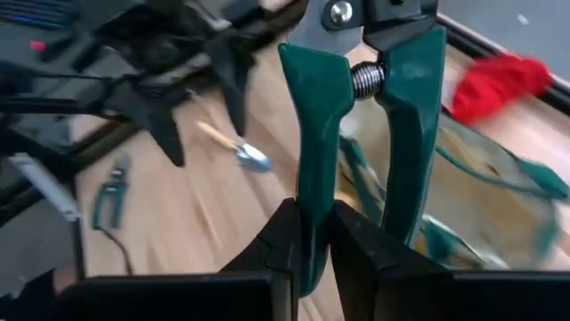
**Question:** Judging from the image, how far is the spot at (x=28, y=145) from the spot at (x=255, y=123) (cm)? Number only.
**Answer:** 42.5

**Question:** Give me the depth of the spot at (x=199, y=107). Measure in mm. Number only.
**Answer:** 587

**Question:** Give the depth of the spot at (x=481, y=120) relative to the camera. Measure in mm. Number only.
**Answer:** 394

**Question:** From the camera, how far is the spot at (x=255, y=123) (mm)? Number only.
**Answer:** 520

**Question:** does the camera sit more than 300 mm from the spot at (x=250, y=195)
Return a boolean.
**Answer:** True

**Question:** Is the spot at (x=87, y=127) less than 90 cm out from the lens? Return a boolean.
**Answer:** True

